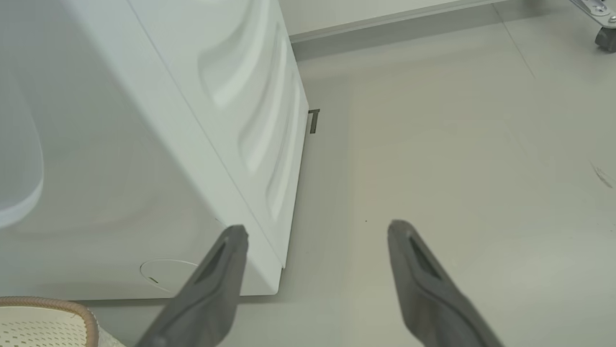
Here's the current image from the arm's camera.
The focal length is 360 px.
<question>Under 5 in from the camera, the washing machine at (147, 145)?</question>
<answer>no</answer>
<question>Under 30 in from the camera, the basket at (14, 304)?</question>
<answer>yes</answer>
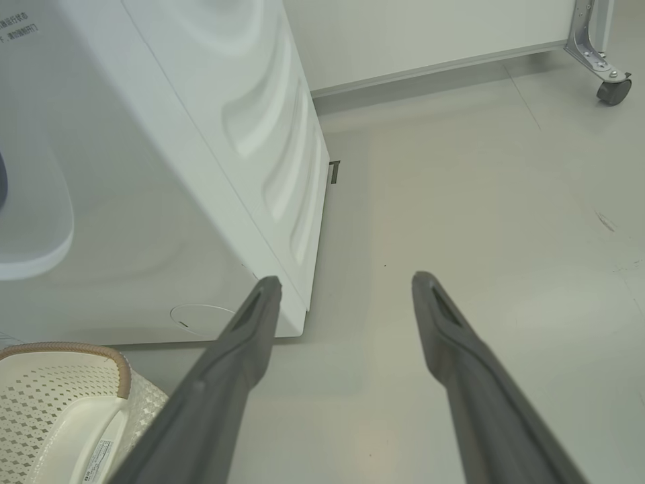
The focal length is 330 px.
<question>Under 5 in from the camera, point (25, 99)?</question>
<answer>no</answer>
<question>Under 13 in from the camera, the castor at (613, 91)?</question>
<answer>no</answer>
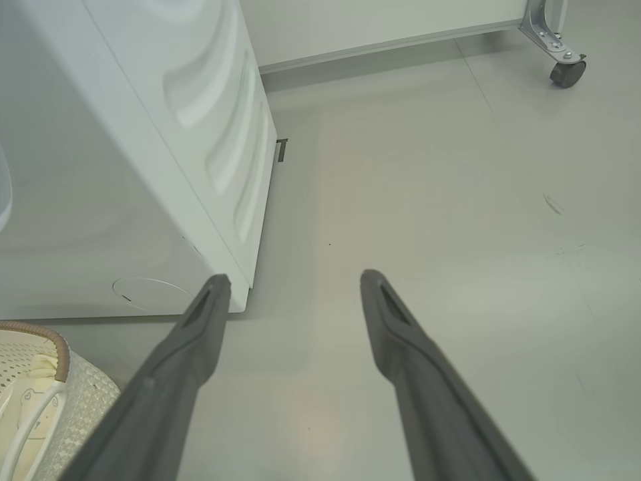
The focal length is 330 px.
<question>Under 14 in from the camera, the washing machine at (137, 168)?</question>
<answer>yes</answer>
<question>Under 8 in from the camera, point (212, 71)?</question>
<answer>no</answer>
